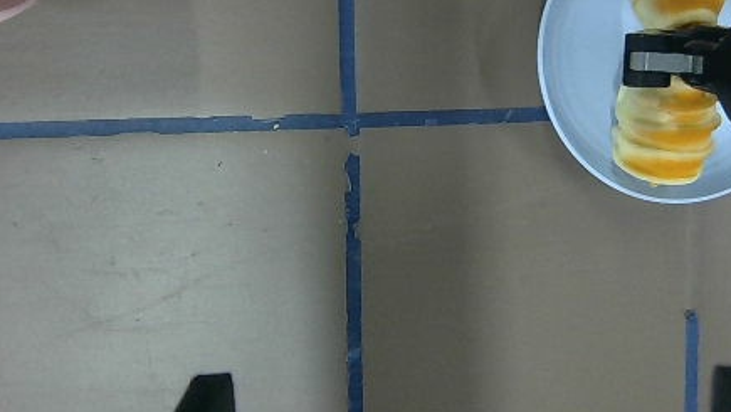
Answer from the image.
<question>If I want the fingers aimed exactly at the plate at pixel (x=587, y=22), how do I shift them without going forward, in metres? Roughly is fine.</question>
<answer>right: 0.11, up: 0.07</answer>
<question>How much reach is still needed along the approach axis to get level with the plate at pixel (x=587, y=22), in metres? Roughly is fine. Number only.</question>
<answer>0.37</answer>
